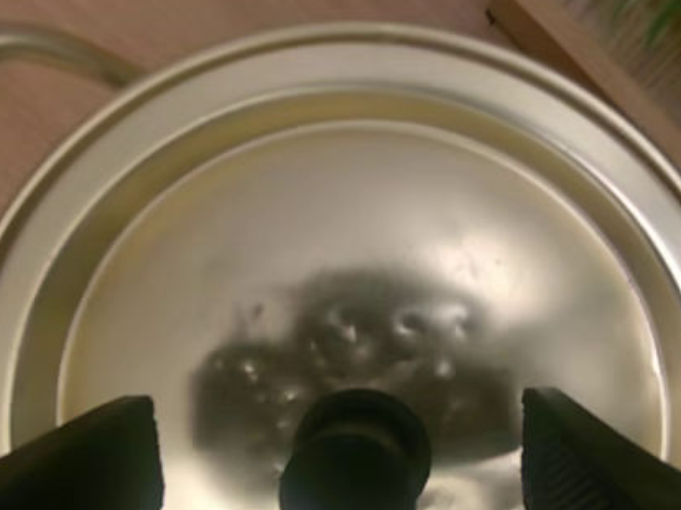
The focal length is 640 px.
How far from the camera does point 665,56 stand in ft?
0.601

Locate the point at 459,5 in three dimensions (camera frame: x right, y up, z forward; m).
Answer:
(0.037, 0.077, 0.197)

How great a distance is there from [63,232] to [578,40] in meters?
0.137

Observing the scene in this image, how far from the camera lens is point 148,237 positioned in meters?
0.138

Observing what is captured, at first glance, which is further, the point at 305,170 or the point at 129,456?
the point at 305,170

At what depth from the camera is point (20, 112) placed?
21.4cm

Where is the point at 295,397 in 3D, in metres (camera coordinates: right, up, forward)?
(-0.009, -0.030, 0.134)

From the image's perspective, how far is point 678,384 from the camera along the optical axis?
0.128 metres

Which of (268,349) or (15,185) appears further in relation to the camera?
(15,185)

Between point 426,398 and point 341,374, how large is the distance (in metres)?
0.018

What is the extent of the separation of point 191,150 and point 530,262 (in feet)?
0.238

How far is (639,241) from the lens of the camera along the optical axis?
0.125 meters

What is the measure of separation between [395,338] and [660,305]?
0.184ft

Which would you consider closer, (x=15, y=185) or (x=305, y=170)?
(x=305, y=170)

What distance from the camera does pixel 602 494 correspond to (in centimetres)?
7.6

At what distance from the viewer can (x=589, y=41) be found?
0.558 ft

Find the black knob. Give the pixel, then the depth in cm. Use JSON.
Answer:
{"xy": [356, 477], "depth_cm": 10.6}

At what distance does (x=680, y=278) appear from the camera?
12.3 centimetres
